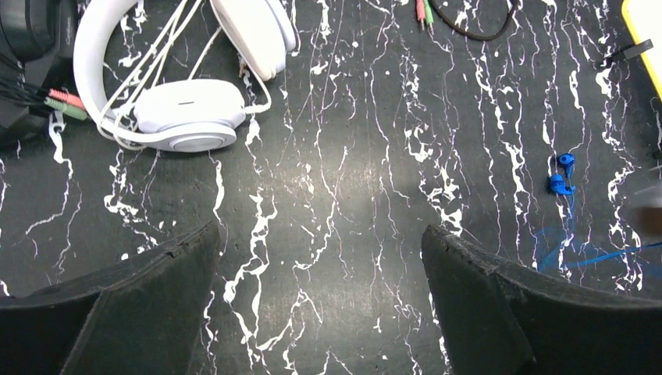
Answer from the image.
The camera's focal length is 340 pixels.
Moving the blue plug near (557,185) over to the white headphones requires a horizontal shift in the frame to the left.
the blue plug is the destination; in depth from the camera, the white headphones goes farther
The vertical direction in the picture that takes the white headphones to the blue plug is down.
